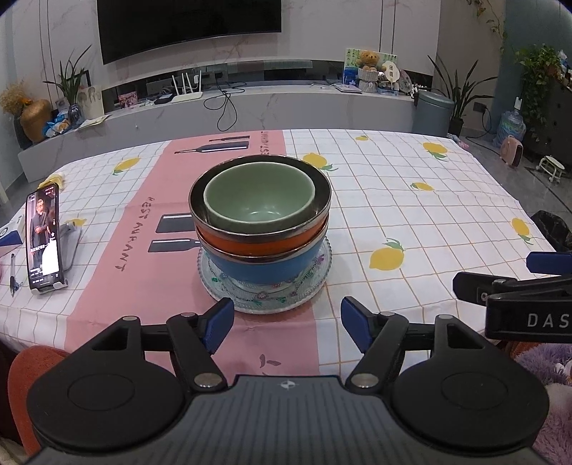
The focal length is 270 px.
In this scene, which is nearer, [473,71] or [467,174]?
[467,174]

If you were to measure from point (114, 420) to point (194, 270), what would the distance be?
0.905 feet

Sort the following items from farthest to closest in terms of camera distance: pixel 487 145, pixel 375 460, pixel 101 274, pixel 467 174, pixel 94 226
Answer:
pixel 487 145
pixel 467 174
pixel 94 226
pixel 101 274
pixel 375 460

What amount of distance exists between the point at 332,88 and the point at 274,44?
1.566ft

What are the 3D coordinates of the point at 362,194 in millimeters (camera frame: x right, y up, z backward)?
(123, 72, -421)

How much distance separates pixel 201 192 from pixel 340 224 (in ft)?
0.674

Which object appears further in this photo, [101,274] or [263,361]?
[101,274]

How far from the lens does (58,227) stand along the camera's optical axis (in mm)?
272

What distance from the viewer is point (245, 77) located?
5.016ft

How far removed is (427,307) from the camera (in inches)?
10.41

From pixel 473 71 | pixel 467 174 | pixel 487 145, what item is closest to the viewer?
pixel 467 174

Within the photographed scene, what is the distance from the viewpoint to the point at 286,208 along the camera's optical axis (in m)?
0.244

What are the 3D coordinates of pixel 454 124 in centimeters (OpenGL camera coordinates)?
(121.1, 82.7, -152.0)

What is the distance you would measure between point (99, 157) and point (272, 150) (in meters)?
0.494

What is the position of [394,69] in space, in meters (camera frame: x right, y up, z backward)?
(0.729, 1.154, -1.447)

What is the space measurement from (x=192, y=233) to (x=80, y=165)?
21.23 inches

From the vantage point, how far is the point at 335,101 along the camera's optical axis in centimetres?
144.8

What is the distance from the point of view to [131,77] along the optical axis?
1.362 metres

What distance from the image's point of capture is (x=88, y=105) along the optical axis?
1.350 m

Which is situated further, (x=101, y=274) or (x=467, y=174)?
(x=467, y=174)

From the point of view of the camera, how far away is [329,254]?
294 mm

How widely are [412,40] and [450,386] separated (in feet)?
6.898

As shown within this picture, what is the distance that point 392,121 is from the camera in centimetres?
153.7
